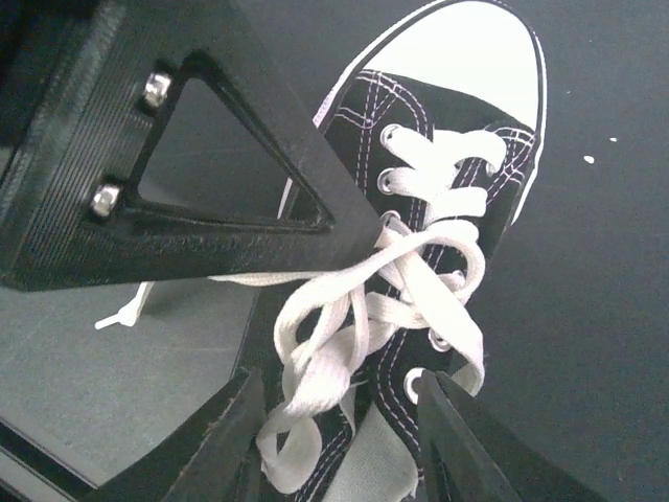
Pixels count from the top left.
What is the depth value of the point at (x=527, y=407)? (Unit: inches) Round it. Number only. 7
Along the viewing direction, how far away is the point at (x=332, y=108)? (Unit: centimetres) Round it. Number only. 16
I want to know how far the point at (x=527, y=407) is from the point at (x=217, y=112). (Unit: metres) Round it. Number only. 0.19
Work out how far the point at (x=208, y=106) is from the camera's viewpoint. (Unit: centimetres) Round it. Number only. 19
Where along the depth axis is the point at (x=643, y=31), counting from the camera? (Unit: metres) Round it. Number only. 0.21
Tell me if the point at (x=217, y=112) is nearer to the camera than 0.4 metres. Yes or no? Yes
